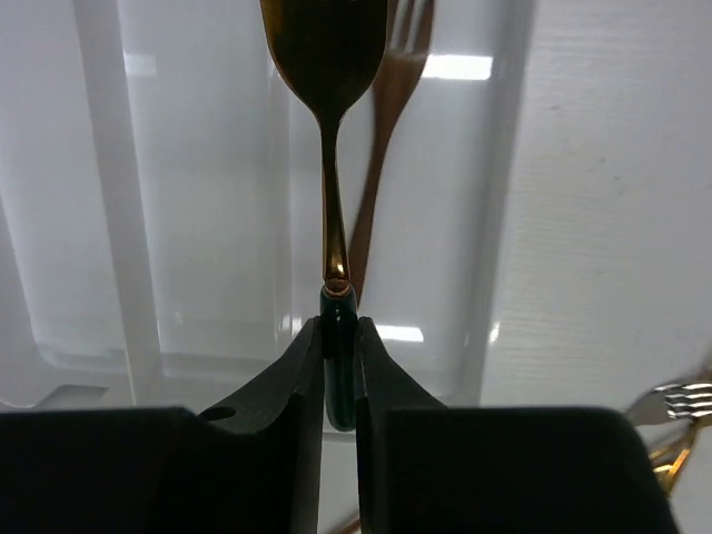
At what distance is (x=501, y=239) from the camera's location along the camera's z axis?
8.94 inches

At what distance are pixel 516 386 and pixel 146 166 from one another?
23.9cm

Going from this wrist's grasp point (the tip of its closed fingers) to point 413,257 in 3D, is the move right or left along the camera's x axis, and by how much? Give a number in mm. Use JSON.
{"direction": "right", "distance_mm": 34}

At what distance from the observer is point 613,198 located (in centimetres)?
21.9

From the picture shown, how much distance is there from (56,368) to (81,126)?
14.8cm

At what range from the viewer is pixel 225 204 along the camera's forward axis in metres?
0.228

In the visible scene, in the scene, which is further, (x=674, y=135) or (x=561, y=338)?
(x=561, y=338)

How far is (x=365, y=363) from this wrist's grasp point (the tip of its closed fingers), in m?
0.049

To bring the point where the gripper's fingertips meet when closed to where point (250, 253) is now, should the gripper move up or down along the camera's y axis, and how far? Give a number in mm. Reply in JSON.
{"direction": "up", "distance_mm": 28}

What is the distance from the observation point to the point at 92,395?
0.832 ft

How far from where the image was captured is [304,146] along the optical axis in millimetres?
215

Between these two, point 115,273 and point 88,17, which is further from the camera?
point 115,273

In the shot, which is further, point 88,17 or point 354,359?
point 88,17

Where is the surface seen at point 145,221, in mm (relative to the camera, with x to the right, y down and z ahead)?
(-114, -26, 234)

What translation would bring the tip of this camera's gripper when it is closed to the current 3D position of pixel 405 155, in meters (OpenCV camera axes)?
(0.028, -0.075, 0.065)

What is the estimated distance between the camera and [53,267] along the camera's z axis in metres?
0.246

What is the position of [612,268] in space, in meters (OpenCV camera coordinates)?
(0.134, -0.001, 0.231)

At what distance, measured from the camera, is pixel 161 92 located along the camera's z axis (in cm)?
21.1

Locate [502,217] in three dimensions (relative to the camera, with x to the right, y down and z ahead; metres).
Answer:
(0.073, -0.027, 0.223)

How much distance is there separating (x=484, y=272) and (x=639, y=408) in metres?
0.132

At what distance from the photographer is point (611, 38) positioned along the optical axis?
19.5 cm

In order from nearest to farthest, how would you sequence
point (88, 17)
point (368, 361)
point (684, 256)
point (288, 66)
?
point (368, 361) < point (288, 66) < point (88, 17) < point (684, 256)

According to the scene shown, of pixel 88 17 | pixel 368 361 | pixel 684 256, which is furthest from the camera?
pixel 684 256

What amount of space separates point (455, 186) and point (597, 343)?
0.123m

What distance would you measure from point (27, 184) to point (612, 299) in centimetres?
32.0

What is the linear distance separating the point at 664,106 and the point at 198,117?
0.222 meters

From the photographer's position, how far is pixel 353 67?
123mm
